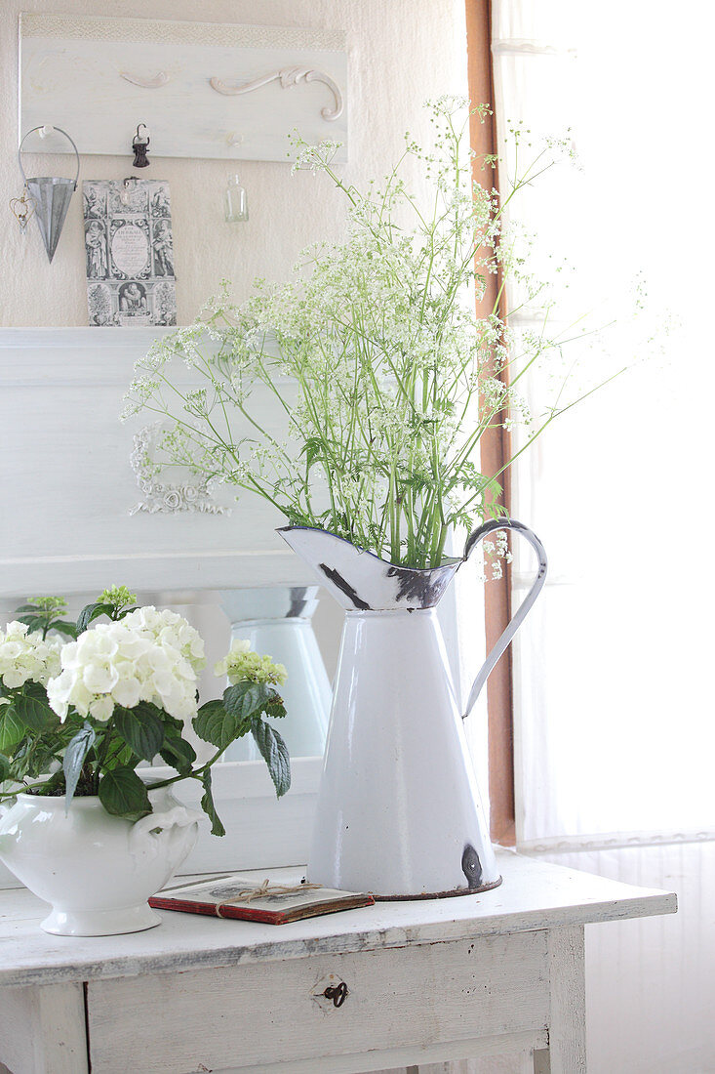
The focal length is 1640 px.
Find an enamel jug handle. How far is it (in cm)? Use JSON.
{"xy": [523, 607], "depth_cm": 176.3}
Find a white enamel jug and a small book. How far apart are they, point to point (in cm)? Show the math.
White enamel jug: pixel (401, 729), depth ≈ 167.7 cm
Small book: pixel (257, 899), depth ≈ 162.4 cm
Offset across the image ≈ 21.6 cm
Depth offset = 167.7 − 162.4 = 5.3 cm
Distance = √(offset across the image² + depth offset²) = √(21.6² + 5.3²) = 22.2 cm
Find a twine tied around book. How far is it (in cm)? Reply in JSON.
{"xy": [266, 891], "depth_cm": 164.3}
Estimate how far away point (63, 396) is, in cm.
188.7
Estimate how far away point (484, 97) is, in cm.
214.9
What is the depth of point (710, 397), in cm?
219.3
